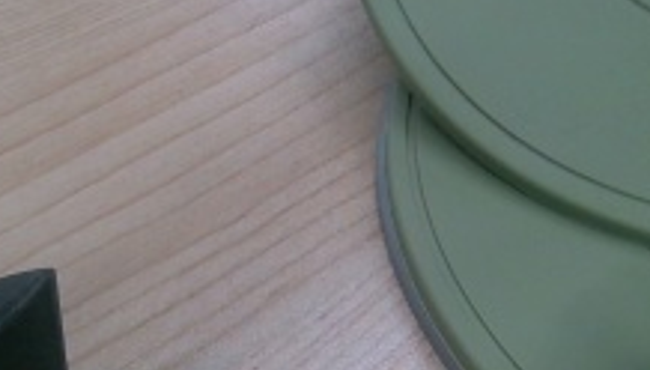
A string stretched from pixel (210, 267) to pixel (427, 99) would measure 0.052m.
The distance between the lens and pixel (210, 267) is 0.126m.
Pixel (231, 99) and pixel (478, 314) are 0.076m apart.
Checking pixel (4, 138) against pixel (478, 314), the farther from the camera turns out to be pixel (4, 138).
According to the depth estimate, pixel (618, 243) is 0.112m from the camera.
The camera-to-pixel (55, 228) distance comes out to 0.132m.
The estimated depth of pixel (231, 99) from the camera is 0.151m.
